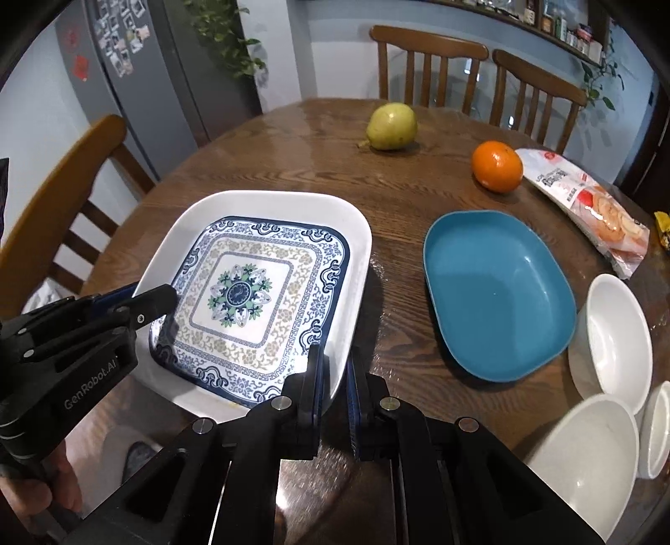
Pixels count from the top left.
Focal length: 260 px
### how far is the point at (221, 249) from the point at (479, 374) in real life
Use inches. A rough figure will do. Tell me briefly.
~7 inches

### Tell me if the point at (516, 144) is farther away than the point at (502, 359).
Yes

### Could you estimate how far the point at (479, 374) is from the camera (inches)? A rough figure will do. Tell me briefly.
That's 5 inches.

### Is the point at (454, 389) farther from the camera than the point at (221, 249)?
No

